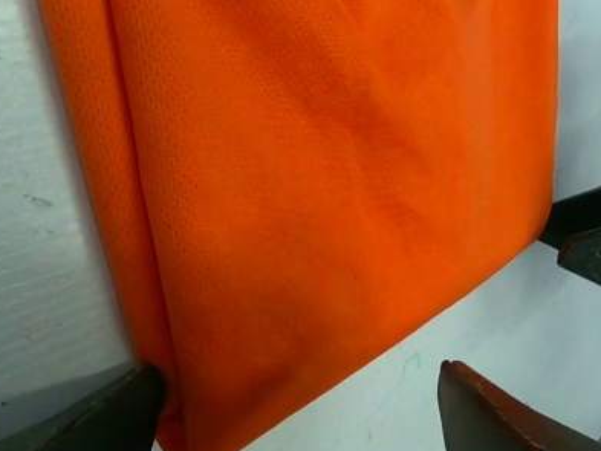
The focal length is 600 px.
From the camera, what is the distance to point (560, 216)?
305 millimetres

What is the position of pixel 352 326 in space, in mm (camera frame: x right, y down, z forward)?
(15, 30, 173)

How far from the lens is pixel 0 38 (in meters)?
0.12

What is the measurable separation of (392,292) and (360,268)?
1.7 cm

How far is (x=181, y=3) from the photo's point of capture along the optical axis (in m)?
0.13

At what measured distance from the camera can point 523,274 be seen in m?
0.32

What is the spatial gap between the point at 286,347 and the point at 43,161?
74mm

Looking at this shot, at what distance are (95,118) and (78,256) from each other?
0.03m

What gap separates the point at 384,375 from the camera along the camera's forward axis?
0.23 m

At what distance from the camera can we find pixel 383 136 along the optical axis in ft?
0.57

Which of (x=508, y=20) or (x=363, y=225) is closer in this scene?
(x=363, y=225)

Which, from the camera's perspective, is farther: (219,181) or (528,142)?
(528,142)

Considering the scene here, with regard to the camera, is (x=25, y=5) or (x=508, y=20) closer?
(x=25, y=5)

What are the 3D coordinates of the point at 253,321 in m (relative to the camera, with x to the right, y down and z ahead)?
(-0.012, 0.024, 0.150)

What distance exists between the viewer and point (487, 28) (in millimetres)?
215

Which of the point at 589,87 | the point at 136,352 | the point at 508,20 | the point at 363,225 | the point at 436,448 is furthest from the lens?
the point at 589,87

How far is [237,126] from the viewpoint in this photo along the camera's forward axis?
0.466ft

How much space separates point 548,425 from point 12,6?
0.12m

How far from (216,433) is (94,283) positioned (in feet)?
0.15

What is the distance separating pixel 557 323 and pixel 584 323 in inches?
2.51

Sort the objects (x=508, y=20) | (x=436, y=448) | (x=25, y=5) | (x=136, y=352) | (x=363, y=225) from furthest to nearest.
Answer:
(x=436, y=448)
(x=508, y=20)
(x=363, y=225)
(x=136, y=352)
(x=25, y=5)

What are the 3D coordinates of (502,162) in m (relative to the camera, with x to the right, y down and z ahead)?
(0.080, -0.025, 0.234)

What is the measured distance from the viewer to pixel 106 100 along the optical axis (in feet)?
0.41
